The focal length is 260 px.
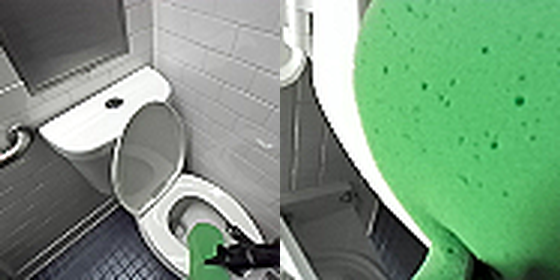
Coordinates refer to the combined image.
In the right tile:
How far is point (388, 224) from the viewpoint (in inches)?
45.33

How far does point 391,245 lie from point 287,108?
75.0 centimetres

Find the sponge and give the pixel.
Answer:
(496, 126)

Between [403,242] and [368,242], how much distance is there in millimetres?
203

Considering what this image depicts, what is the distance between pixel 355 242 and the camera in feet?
3.009

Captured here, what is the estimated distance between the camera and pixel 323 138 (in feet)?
2.585

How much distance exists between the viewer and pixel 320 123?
0.749m

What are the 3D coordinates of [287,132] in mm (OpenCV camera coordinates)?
(-332, -19, 710)

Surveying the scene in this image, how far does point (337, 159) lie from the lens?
876 mm

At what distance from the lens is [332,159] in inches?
33.81

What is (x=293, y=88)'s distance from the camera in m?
0.650

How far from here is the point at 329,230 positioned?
0.923m

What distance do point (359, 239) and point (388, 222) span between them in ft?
0.761

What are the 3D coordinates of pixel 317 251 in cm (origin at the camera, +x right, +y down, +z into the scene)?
(-31.6, 34.9, 85.4)

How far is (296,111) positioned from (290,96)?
0.044 m
